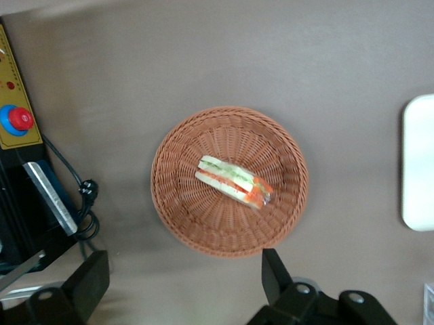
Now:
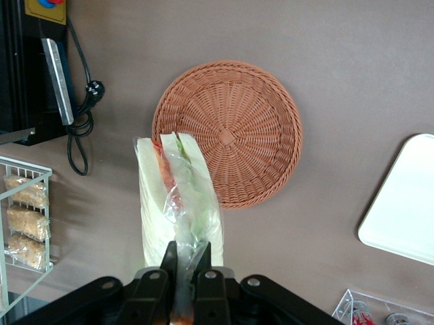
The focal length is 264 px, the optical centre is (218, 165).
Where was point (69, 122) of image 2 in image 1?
[73, 231]
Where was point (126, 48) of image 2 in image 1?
[103, 139]
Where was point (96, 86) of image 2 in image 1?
[88, 185]
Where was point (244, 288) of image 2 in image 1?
on the gripper
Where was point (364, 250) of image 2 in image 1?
[421, 237]
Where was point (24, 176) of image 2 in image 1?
hidden
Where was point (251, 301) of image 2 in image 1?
on the gripper
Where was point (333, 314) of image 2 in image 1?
[424, 320]
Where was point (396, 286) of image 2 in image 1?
out of view
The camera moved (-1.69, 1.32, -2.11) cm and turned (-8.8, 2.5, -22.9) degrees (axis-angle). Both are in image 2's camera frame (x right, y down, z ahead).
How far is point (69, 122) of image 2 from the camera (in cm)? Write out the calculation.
Match in image 1: (73, 231)
Lens distortion: small
With the camera's turn undone = (73, 231) rotated by (8.8, -2.5, 22.9) degrees = (53, 127)
Parallax in x = 53 - 69 = -16 px
Pixels from centre = 53 - 218 = -165 px
Depth = (focal length × move right - pixels from centre × move ahead) / parallax = (264 × (-1.69) - (-165) × (-2.11)) / (-16) = (-446.16 - 348.15) / (-16) = -794.31 / (-16) = 49.6 cm
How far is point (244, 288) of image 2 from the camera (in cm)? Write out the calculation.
Match in image 1: it moves with the camera, so can't triangulate
Depth ≈ 10.5 cm
